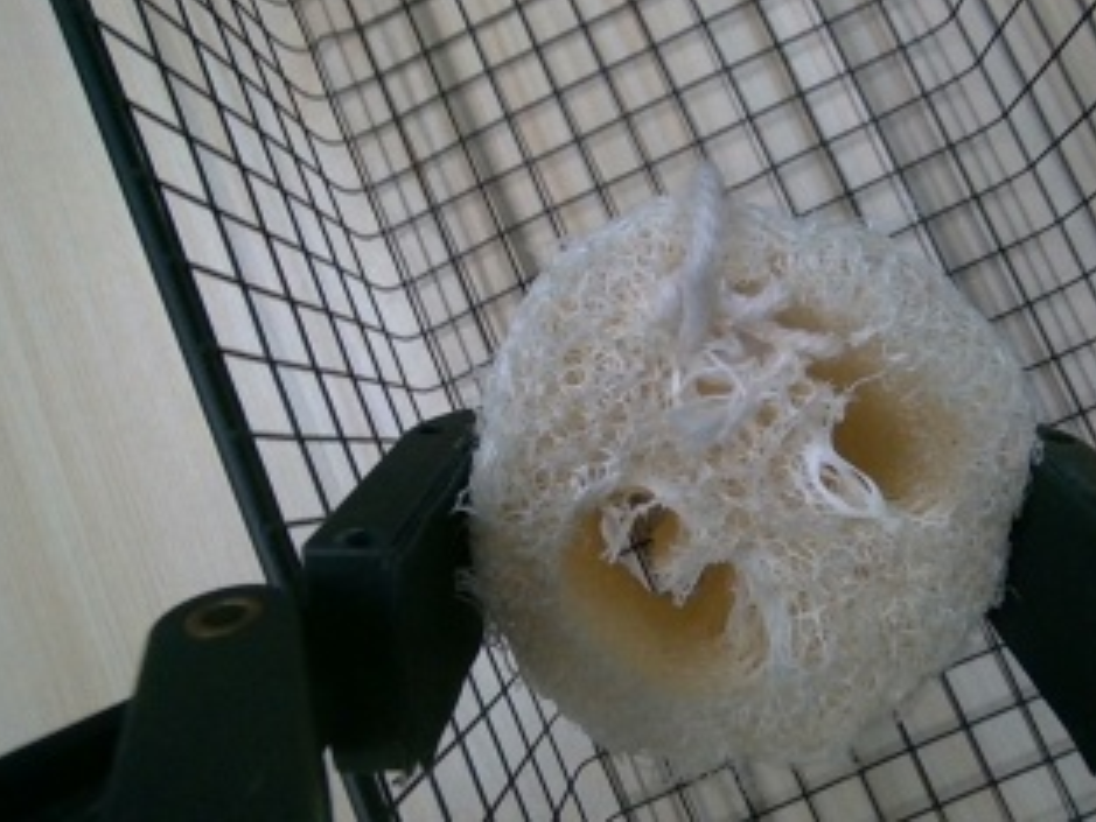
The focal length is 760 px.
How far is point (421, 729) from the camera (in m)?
0.071
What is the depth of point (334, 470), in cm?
18.2
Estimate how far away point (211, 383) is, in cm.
10.1
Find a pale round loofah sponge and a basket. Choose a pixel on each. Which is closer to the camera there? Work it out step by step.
Pale round loofah sponge: pixel (758, 417), depth ≈ 6.7 cm
Basket: pixel (372, 134), depth ≈ 18.6 cm
Compare the depths: 6.7 < 18.6
Answer: pale round loofah sponge
